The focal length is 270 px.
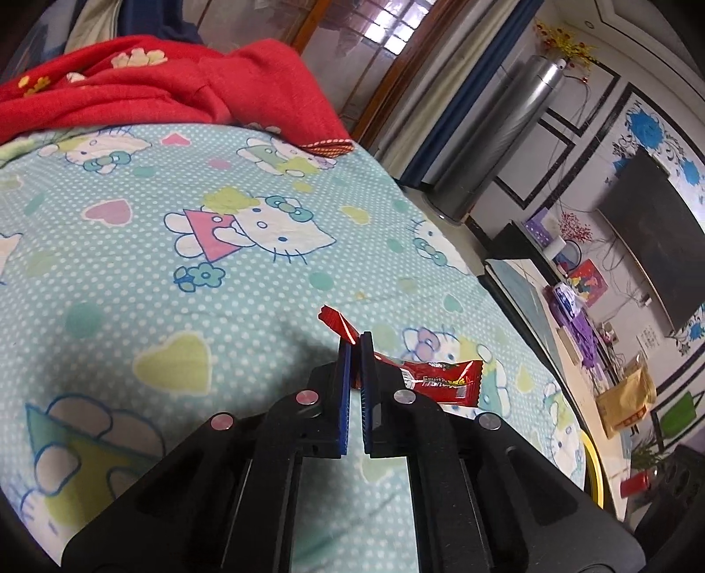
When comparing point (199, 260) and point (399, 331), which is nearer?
point (199, 260)

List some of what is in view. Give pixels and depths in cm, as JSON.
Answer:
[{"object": "red blanket", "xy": [176, 88], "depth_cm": 18.8}, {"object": "red snack wrapper", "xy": [445, 380], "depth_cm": 13.8}, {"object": "low table", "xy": [542, 304], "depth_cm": 86.9}, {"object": "Hello Kitty bedcover", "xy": [220, 229], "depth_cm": 16.2}]

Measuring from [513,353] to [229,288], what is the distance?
26.8cm

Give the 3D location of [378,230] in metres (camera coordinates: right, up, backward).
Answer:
(0.026, 0.050, -0.264)

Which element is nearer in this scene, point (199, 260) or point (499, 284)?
point (199, 260)

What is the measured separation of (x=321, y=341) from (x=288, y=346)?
0.79 inches

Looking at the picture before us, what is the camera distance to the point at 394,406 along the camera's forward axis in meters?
0.07

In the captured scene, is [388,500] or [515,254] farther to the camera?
[515,254]

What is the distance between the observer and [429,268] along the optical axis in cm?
26.3

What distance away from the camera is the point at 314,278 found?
177 millimetres

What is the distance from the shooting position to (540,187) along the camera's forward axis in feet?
5.91

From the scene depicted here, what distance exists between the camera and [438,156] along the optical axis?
6.689 ft

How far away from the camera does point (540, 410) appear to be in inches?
7.99

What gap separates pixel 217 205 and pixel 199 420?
0.488ft

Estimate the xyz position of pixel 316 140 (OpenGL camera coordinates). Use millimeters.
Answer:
(-44, 171, -297)

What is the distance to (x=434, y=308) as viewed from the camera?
0.22 meters

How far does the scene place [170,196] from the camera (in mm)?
156

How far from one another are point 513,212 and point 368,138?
1.39 metres
